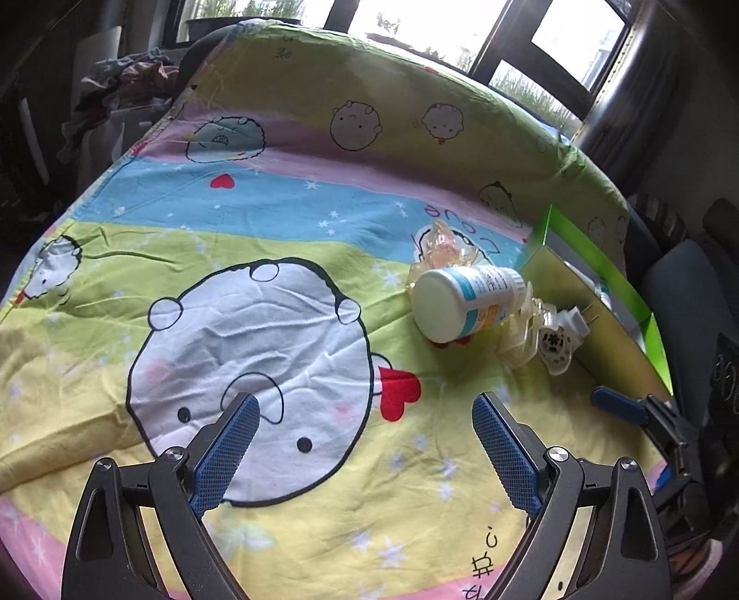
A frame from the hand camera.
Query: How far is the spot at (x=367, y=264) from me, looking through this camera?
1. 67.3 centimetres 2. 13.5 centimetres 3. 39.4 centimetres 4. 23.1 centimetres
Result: 4. 23.1 centimetres
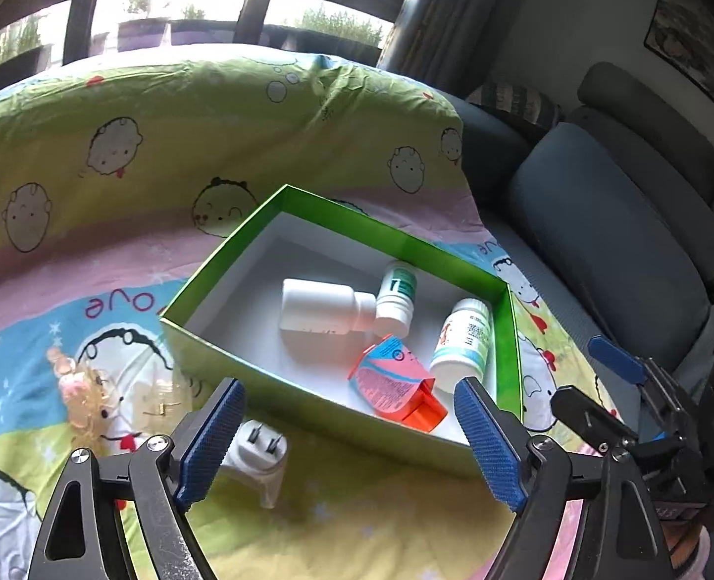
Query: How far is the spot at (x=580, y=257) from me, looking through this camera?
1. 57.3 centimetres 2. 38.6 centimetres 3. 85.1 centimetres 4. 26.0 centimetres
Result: 1. 57.3 centimetres
